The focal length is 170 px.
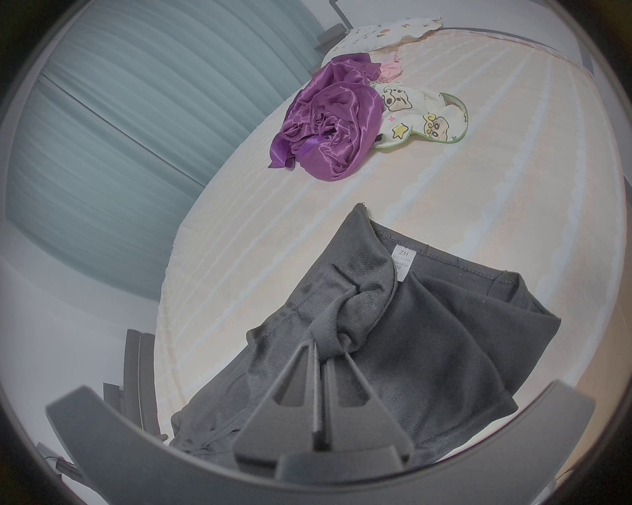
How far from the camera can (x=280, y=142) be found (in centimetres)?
30.3

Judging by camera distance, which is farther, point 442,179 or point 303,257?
point 303,257

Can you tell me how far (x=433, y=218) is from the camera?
0.461ft

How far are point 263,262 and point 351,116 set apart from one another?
0.781 feet

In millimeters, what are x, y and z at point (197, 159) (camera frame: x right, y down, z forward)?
(-944, -746, 1097)

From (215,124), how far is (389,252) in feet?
5.054

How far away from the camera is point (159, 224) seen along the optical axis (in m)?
1.236

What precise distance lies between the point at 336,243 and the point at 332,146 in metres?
0.149

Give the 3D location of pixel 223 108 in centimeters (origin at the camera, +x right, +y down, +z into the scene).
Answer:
(-69.2, -108.9, 94.4)

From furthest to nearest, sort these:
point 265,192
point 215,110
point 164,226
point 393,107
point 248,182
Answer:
1. point 164,226
2. point 215,110
3. point 248,182
4. point 265,192
5. point 393,107

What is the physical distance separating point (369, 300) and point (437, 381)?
0.077m

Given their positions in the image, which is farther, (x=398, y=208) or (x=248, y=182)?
(x=248, y=182)

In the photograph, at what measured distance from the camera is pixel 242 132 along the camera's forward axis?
1124mm

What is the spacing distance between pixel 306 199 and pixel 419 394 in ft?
0.866

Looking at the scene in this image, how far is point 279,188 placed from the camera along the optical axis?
1.072 ft

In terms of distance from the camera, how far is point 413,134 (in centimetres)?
18.6

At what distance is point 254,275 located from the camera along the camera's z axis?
0.842 ft

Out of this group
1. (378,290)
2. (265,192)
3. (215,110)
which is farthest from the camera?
(215,110)

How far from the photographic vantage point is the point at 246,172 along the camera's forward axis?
1.725ft

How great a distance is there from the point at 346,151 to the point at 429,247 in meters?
0.161

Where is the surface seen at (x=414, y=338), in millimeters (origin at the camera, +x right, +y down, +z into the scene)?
(70, 61, 104)

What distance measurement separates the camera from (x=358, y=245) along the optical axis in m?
0.156
